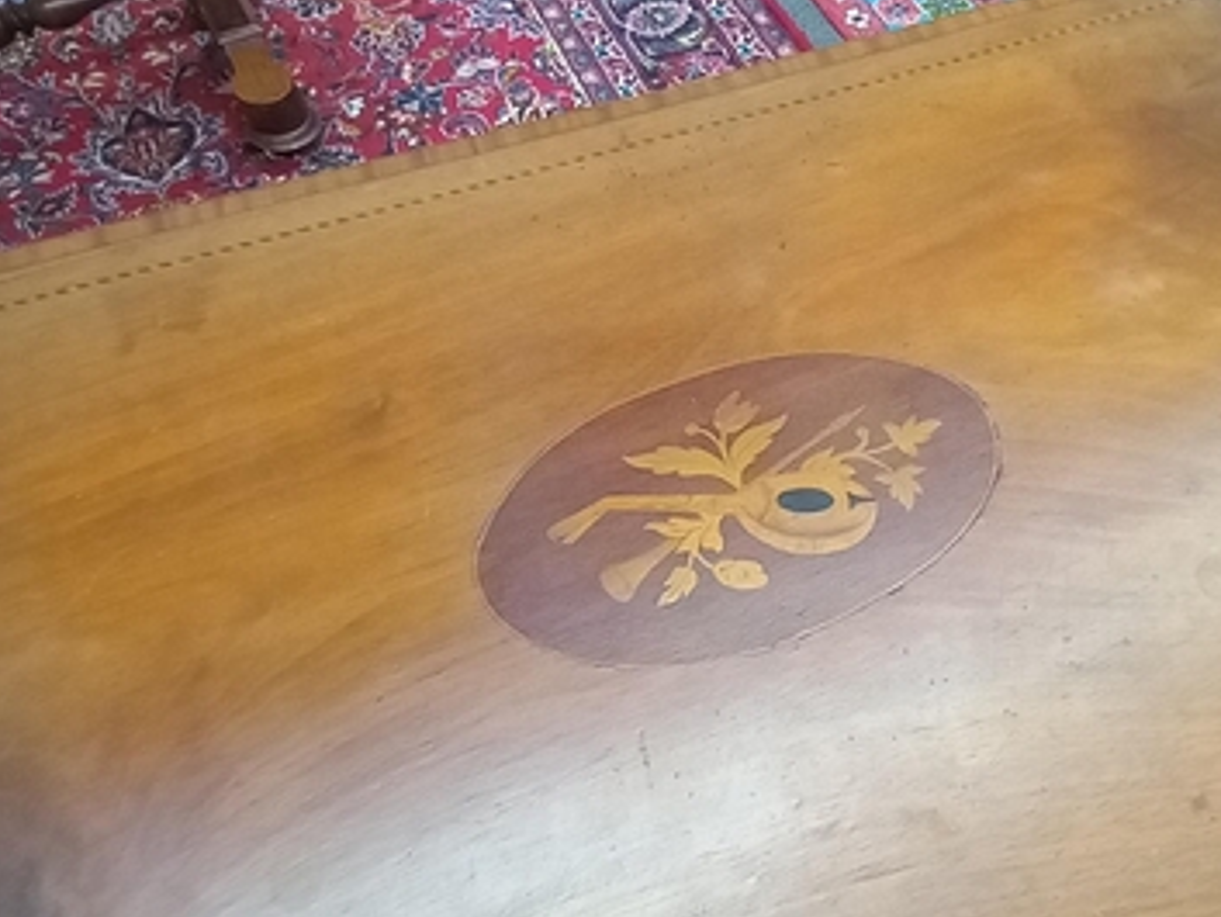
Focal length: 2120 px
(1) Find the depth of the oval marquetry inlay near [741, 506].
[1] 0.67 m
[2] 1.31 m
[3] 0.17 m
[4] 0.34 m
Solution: 2
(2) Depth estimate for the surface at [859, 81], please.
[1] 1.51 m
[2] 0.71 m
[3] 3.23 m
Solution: 1
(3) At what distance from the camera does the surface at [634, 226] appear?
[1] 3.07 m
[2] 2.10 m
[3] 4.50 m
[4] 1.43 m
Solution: 4
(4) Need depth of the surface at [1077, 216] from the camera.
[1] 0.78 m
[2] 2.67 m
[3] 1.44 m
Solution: 3
